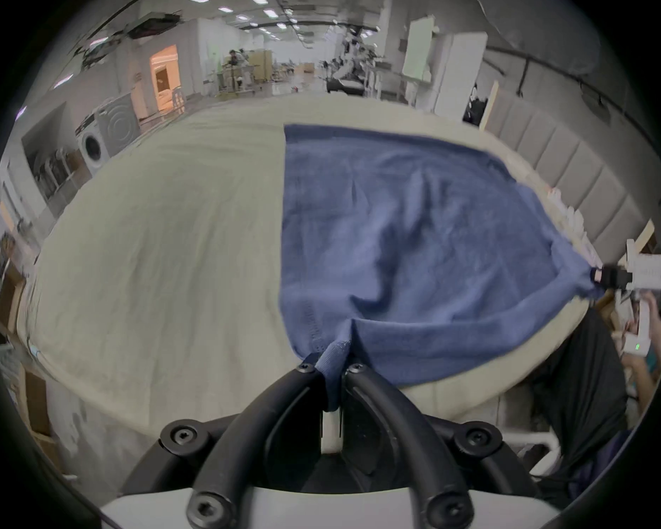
The depth of point [193, 128] is 46 centimetres.
In camera coordinates, point [459, 114] has a depth of 197 centimetres.
The distance from the camera to point [227, 121] is 48 centimetres.
Comparing point [220, 134] with point [190, 415], the object at greater depth is point [220, 134].
A straight line from point [212, 163] to point [298, 210] would be 24 centimetres long.
In the real scene, point [193, 128] and point [227, 121] are separated by 12 centimetres, point to point.
The depth of point [212, 163] is 30 centimetres.
